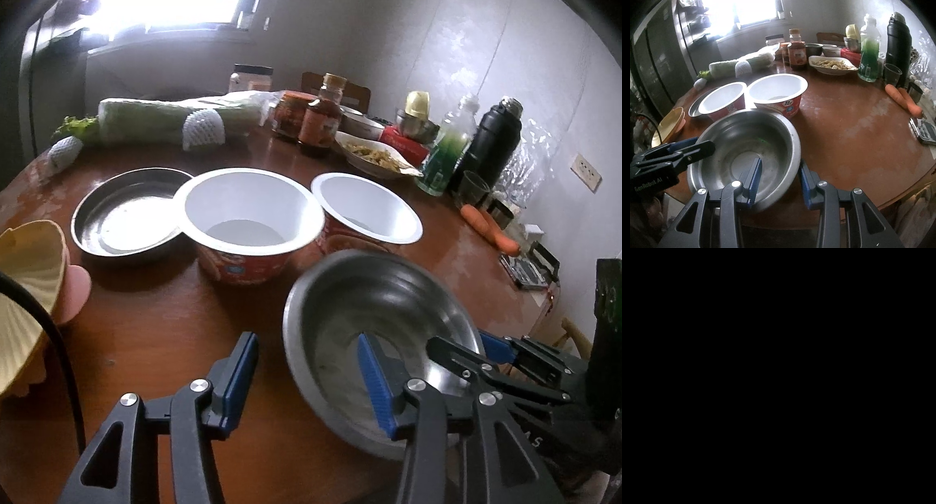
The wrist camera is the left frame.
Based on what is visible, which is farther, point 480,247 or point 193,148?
point 480,247

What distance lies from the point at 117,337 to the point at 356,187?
258 millimetres

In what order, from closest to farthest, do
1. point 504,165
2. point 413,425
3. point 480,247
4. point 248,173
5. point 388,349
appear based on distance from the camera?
point 413,425 → point 388,349 → point 248,173 → point 480,247 → point 504,165

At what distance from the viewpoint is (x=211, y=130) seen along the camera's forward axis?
11.46 inches

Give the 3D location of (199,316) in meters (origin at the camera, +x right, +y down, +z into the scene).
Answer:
(-0.077, 0.043, 0.155)

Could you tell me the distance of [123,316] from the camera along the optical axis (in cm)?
13.4

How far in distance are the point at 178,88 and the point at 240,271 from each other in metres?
1.338

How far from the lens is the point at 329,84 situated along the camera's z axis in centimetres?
34.1

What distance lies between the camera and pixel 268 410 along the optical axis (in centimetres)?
12.3

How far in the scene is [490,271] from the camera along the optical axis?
1.045 ft

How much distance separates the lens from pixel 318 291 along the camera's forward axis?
6.01 inches

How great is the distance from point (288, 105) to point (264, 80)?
0.157 m

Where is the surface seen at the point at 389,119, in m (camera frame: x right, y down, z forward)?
(0.412, -0.715, 1.141)

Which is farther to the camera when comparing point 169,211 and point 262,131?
point 262,131

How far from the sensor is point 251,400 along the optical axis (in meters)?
0.124

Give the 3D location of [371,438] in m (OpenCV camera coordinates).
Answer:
(0.027, 0.082, 0.085)

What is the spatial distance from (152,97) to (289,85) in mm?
756

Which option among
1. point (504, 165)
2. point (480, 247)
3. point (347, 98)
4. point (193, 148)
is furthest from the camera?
point (347, 98)

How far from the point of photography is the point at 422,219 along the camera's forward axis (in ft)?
1.186

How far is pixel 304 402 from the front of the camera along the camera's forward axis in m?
0.132

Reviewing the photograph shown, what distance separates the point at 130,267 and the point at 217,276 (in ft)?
0.258

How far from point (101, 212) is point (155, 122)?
188 mm

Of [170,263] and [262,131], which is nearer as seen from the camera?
[170,263]
